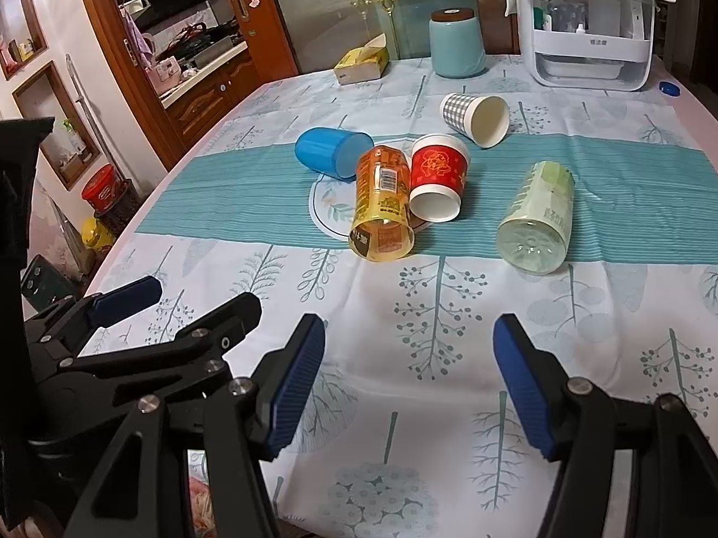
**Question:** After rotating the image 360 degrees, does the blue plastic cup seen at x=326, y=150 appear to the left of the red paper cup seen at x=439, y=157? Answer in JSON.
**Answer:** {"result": "yes"}

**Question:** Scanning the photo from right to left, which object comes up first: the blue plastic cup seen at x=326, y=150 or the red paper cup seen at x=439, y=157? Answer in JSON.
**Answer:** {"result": "the red paper cup"}

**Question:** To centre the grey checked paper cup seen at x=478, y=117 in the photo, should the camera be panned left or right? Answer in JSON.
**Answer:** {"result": "right"}

